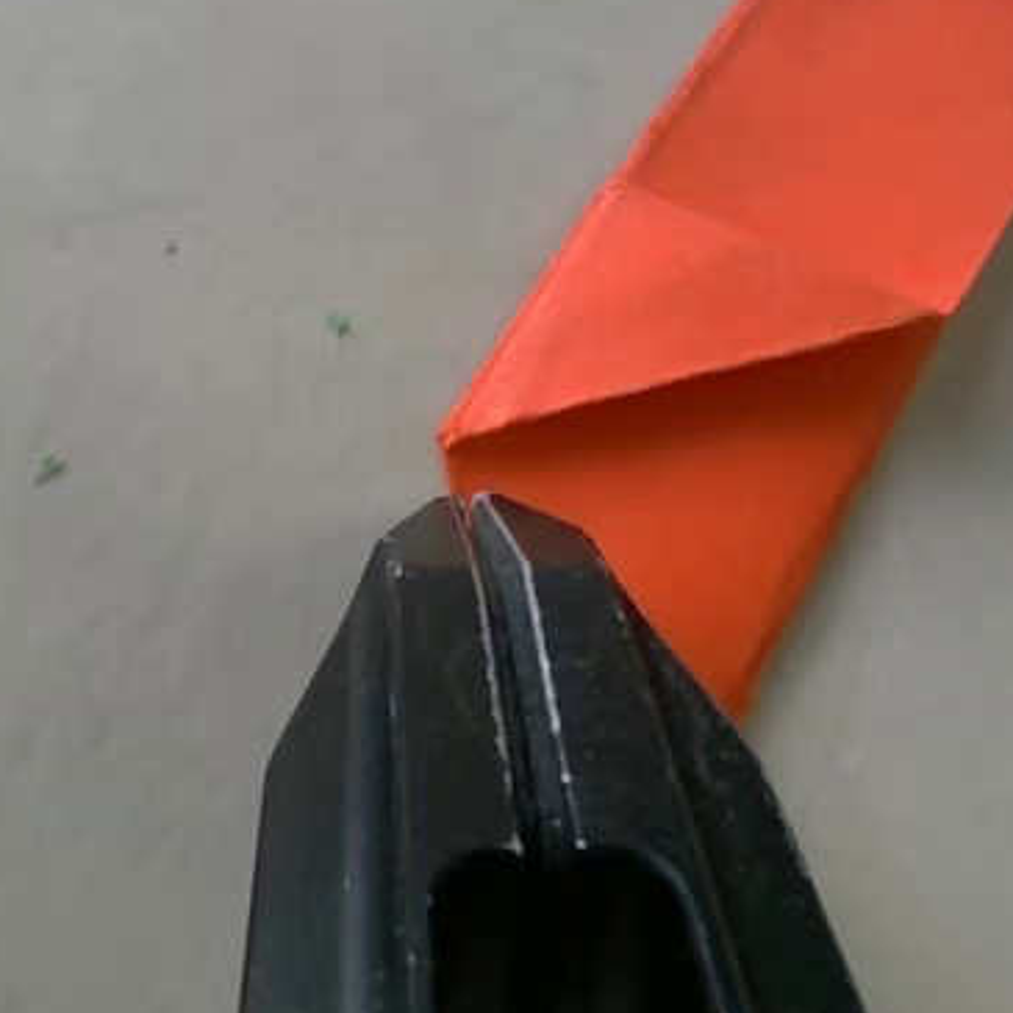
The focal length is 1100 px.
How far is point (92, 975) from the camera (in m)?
0.085
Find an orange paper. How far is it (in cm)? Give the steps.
Pixel: (689, 395)
Opposite edges: (646, 133), (955, 303)
Size in pixels = √((955 - 646)² + (303 - 133)²) = 353 px
Real size ≈ 3.7 cm
Distance from the camera = focal length × real size / size in pixels = 1100 × 3.7 / 353 = 11.5 cm
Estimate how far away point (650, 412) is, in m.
0.106
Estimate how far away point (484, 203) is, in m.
0.117
